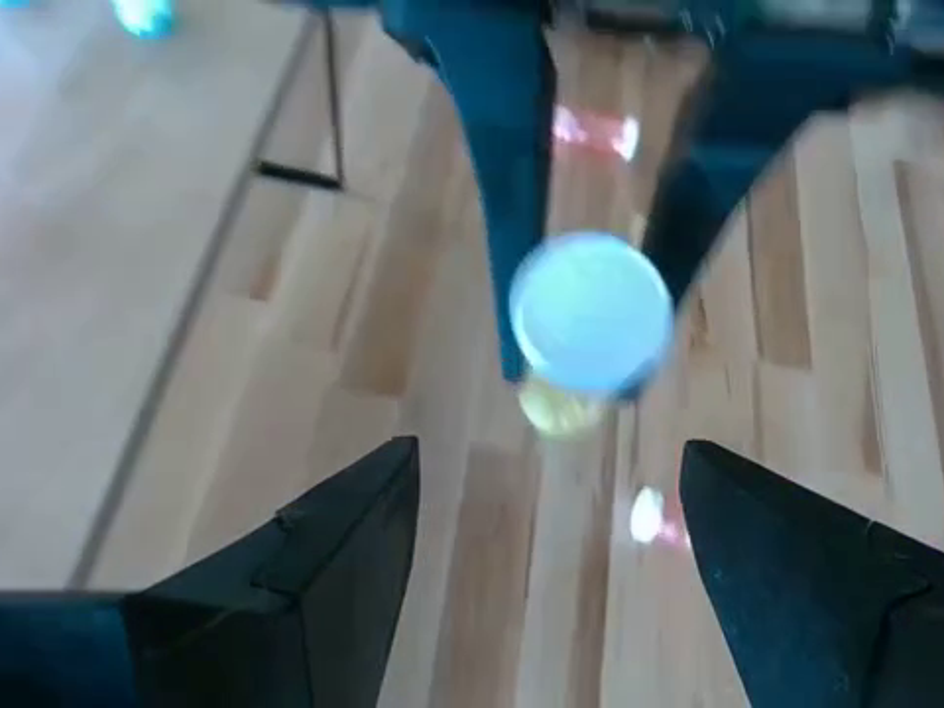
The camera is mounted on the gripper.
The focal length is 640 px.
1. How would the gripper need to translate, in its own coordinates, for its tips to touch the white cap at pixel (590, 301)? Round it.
right 0.00 metres / up 0.03 metres / forward 0.01 metres
